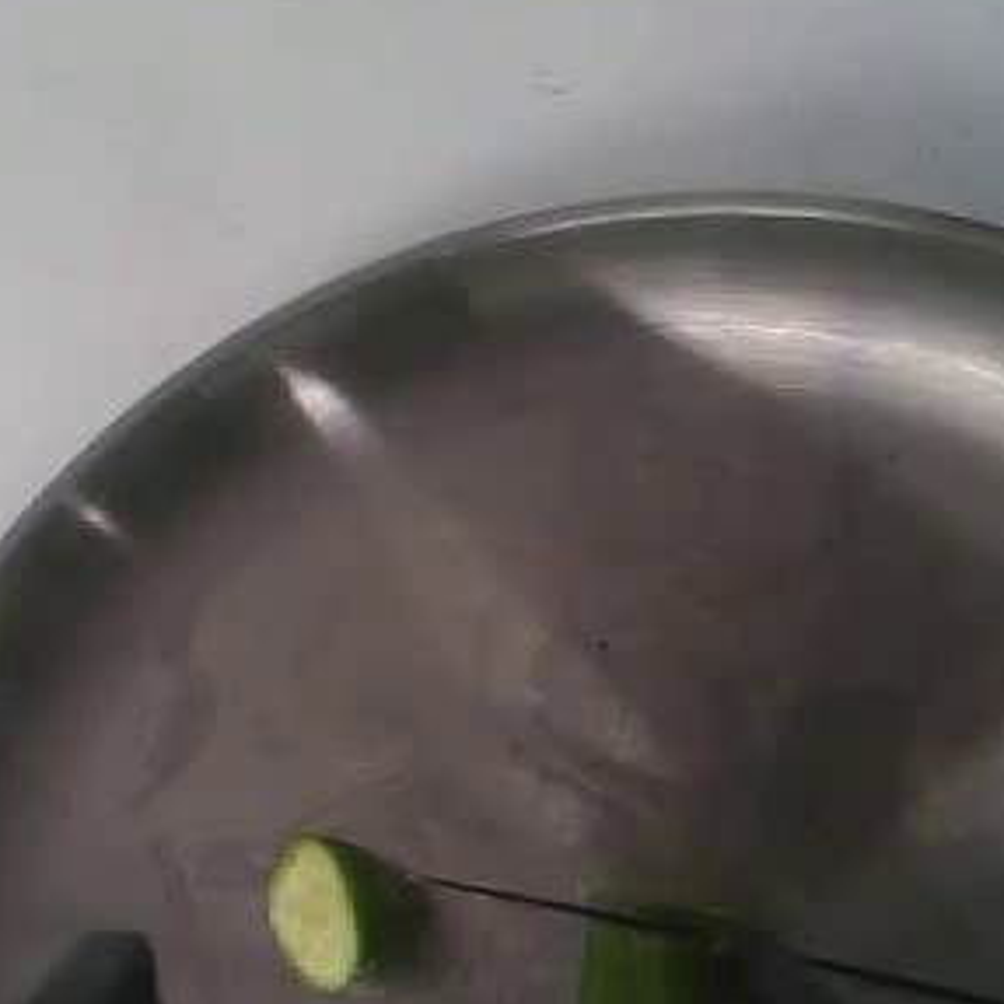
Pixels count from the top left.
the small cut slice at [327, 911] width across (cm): 2.2
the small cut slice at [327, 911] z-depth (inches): 9.7
